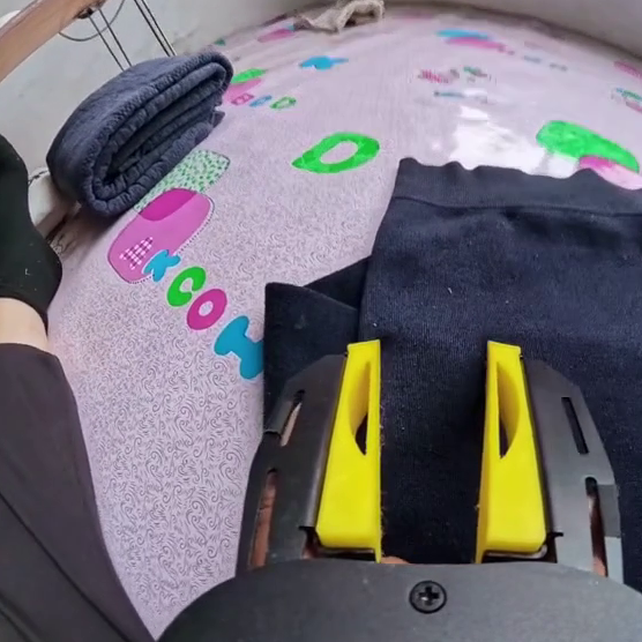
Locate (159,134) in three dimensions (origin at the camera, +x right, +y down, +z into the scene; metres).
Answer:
(-0.233, -0.248, 0.390)

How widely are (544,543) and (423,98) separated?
0.488 m

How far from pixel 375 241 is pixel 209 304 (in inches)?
5.35

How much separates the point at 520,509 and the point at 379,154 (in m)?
0.336

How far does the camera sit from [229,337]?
234 millimetres

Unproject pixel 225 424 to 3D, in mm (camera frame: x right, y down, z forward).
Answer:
(-63, 64, 203)

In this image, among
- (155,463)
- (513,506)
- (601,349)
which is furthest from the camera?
(155,463)

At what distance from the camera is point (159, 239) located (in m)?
0.334

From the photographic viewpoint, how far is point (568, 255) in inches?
7.27

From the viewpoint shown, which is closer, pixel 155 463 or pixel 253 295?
pixel 155 463

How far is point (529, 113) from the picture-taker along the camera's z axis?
1.039 ft

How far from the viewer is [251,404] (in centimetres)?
20.4

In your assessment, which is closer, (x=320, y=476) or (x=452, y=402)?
(x=320, y=476)

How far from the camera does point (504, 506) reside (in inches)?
2.17

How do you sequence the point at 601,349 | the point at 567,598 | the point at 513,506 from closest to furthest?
1. the point at 567,598
2. the point at 513,506
3. the point at 601,349

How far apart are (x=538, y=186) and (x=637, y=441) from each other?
224 millimetres

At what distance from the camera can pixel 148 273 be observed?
30.8 cm

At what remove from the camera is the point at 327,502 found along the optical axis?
0.068 meters

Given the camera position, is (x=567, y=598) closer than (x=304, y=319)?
Yes

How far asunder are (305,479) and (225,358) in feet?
0.543

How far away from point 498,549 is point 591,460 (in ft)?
0.113

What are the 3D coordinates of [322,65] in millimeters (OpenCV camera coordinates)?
(-33, -502, 543)

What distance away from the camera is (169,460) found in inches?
7.92
